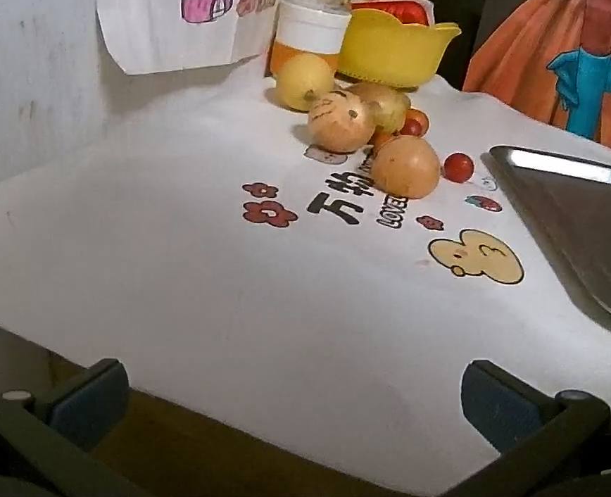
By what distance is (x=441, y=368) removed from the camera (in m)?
0.21

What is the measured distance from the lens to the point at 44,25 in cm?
25.0

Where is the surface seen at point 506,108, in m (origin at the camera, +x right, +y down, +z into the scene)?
(0.315, -0.218, 0.754)

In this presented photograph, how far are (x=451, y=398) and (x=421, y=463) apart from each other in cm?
3.7

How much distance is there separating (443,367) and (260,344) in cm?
7.6

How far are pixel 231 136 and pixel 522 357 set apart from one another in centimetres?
27.0

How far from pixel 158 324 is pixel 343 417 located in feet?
0.26

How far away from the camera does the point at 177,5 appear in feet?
1.19

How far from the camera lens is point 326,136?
393mm

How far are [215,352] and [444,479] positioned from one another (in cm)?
9.4

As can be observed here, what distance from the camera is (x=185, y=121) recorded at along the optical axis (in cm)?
40.4

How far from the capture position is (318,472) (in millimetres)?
155

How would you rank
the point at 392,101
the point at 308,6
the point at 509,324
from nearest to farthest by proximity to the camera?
the point at 509,324, the point at 392,101, the point at 308,6

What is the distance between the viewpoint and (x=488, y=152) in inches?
20.21

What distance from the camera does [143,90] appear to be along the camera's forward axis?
368mm

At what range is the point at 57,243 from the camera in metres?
0.22

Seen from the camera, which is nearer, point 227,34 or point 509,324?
point 509,324

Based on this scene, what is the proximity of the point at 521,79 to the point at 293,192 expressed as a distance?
838 millimetres

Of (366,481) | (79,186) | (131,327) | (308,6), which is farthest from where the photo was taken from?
(308,6)

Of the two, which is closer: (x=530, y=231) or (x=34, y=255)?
(x=34, y=255)

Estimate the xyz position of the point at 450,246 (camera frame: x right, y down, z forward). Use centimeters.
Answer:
(8.8, -0.1, 30.7)

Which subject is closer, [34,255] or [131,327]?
[131,327]

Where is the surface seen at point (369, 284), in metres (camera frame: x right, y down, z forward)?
(0.031, 0.017, 0.253)
